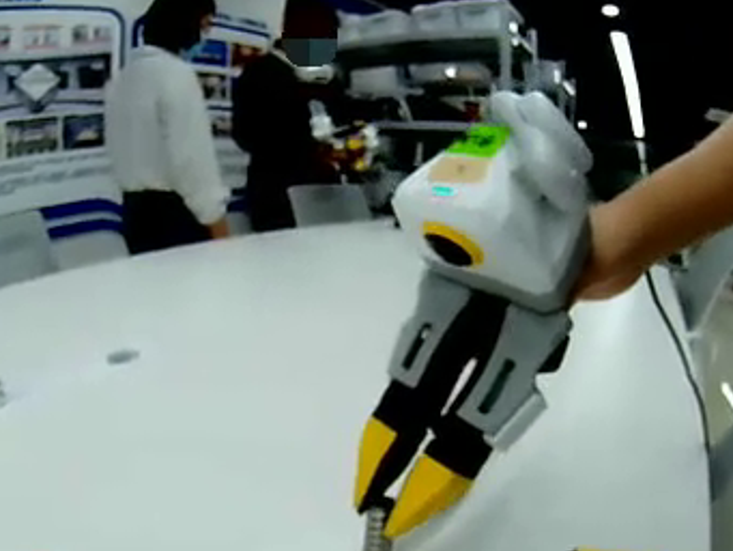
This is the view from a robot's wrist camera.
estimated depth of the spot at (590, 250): 202 mm
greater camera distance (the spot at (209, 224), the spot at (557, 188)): The spot at (209, 224)
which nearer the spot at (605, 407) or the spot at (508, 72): The spot at (605, 407)
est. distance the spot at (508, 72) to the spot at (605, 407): 2176 mm
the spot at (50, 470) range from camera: 263 mm
